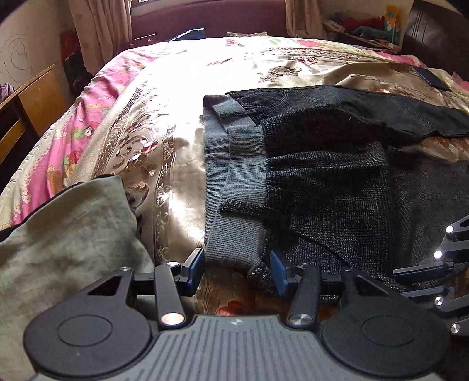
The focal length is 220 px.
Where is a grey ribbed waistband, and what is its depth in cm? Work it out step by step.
Pixel: (235, 158)
Edge pixels: (206, 183), (265, 183)
Span in the image = 265 − 206 = 59 px
Actual span ≈ 5.5 cm
Depth = focal length × actual span / span in the image = 220 × 5.5 / 59 = 20.5 cm
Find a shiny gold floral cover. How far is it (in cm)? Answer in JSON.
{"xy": [149, 140], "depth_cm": 25.8}
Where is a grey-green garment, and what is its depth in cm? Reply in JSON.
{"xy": [82, 236], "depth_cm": 10.5}
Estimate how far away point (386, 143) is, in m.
0.23
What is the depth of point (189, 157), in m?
0.23
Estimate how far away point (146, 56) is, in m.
0.70
